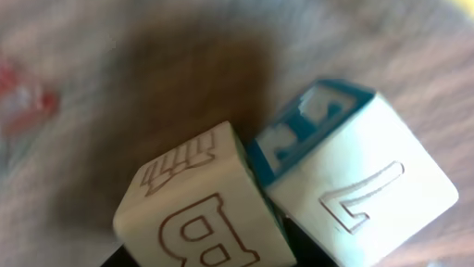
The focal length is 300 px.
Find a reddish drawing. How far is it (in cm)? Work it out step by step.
Pixel: (339, 200)
Edge pixels: (334, 218), (394, 161)
Apparent size = √((394 − 334)² + (218 − 161)²) = 83 px
True size ≈ 1.7 cm
Depth = focal length × true size ÷ apparent size = 300 × 1.7 ÷ 83 = 6.1 cm
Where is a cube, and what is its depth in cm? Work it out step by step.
Pixel: (197, 227)
Edge pixels: (131, 254), (260, 193)
Apparent size = √((260 − 131)² + (254 − 193)²) = 143 px
True size ≈ 3.0 cm
Depth = focal length × true size ÷ apparent size = 300 × 3.0 ÷ 143 = 6.3 cm
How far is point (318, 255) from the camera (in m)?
0.07
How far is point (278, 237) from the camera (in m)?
0.06
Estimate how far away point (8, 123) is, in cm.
8.6
